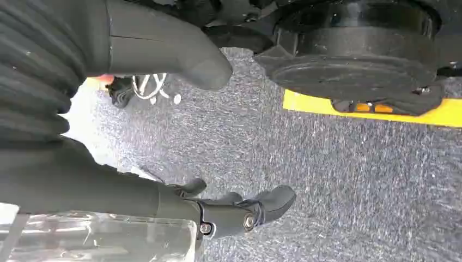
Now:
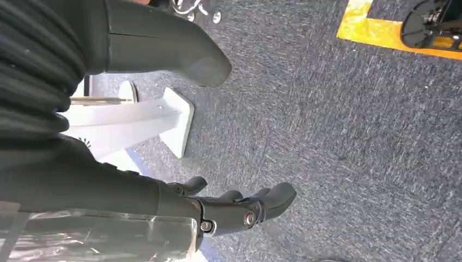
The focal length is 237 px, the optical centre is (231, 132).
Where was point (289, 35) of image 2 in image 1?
[244, 109]
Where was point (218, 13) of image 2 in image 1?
[178, 95]
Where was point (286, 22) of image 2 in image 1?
[239, 99]
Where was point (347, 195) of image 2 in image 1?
[325, 252]
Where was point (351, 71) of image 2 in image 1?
[301, 135]
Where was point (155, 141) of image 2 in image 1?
hidden
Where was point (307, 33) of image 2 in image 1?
[258, 106]
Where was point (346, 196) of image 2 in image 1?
[324, 253]
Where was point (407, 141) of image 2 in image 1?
[361, 190]
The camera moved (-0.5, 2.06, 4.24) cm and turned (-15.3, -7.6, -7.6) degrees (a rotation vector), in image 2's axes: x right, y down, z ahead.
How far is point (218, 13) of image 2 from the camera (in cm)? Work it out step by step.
Same point in image 1: (178, 95)
Lens distortion: small
Corrected for the turn = (178, 95) rotated by (15.3, 7.6, 7.6) degrees = (217, 22)
Disparity in y = 22 − 13 = 9 px, too small to triangulate
Depth ≈ 98.9 cm
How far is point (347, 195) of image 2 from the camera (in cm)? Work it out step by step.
Same point in image 1: (325, 252)
Lens distortion: small
Corrected for the turn = (325, 252) rotated by (15.3, 7.6, 7.6) degrees = (340, 197)
Disparity in x = 340 − 347 = -7 px, too small to triangulate
Depth ≈ 69.1 cm
